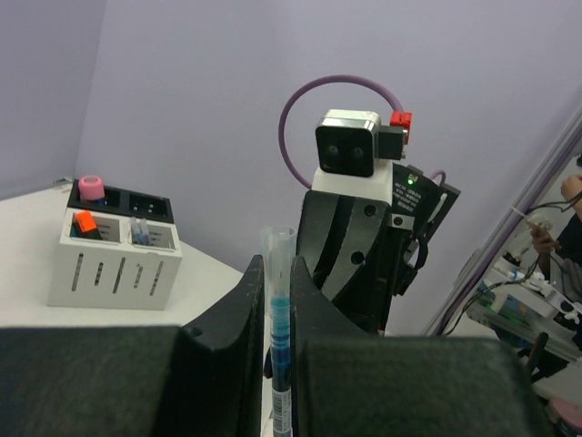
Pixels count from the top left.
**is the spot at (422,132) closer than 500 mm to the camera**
no

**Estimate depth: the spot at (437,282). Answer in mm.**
840 mm

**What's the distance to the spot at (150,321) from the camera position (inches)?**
25 in

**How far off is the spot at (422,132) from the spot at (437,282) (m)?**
0.35 m

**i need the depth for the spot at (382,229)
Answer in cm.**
22 cm

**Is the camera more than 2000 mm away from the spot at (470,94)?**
no

